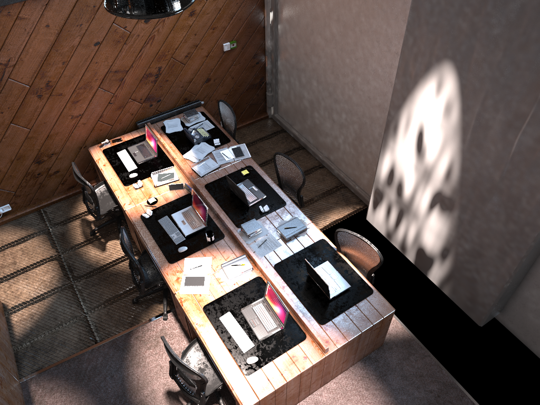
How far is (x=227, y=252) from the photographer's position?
16.7ft

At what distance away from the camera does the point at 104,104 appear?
6193 millimetres

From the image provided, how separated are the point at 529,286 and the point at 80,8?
5681 mm

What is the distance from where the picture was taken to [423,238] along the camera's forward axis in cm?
534

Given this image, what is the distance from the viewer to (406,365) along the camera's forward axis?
4.95 metres

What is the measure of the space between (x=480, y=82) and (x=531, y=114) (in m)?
0.50

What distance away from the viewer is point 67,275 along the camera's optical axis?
580 centimetres

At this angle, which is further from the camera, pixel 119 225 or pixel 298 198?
pixel 119 225

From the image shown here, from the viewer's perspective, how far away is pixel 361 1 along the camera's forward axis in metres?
5.10

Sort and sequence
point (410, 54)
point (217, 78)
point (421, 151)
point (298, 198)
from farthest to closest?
1. point (217, 78)
2. point (298, 198)
3. point (421, 151)
4. point (410, 54)

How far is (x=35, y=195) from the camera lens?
646cm

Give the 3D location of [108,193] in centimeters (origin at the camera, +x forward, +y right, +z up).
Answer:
(612, -211, 12)

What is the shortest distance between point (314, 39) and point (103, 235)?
3.80m

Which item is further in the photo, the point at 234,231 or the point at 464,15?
the point at 234,231

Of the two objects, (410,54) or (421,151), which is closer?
(410,54)

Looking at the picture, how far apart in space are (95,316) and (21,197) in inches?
85.1

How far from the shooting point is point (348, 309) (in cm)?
460

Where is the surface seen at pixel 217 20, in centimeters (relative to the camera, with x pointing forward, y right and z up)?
(635, -72, 247)

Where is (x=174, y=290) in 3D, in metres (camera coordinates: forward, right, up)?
(4.77, -0.98, -0.90)

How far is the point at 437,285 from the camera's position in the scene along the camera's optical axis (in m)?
5.47

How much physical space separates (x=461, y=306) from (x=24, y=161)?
18.5ft

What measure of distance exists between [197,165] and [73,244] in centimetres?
194

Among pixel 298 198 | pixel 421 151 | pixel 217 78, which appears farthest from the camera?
pixel 217 78
